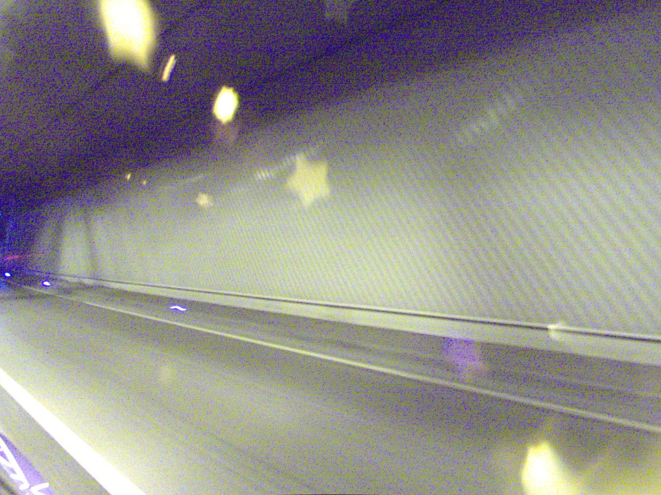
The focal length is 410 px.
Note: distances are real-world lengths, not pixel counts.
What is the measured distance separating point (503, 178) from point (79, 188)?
56.0 ft

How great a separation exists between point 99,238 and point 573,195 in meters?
15.7

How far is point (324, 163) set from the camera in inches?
290

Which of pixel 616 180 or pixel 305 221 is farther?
pixel 305 221

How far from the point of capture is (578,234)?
4.80 m

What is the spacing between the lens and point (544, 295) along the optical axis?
200 inches

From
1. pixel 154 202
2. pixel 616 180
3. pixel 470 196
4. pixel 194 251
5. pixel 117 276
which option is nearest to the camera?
pixel 616 180

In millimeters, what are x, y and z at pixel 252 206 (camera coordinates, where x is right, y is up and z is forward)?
(-1664, 865, 8835)

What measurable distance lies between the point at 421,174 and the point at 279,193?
128 inches

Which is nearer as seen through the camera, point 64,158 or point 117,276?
point 117,276

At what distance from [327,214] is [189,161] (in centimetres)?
502

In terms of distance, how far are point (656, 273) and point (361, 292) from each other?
3.96 m

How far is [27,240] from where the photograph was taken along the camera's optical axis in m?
25.6

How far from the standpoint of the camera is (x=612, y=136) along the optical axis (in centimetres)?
457

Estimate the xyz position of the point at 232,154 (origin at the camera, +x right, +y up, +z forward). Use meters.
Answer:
(-2.21, 2.03, 9.30)

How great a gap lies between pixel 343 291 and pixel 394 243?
1.35 meters

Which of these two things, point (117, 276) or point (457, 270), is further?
point (117, 276)

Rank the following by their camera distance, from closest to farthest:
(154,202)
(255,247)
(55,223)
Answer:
(255,247)
(154,202)
(55,223)

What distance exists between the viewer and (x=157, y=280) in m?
12.3

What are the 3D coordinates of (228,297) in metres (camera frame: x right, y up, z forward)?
(-2.37, -1.14, 9.62)

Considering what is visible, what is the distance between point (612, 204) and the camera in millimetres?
4584

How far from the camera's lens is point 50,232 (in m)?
20.6

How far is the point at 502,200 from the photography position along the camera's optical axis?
5.33 metres
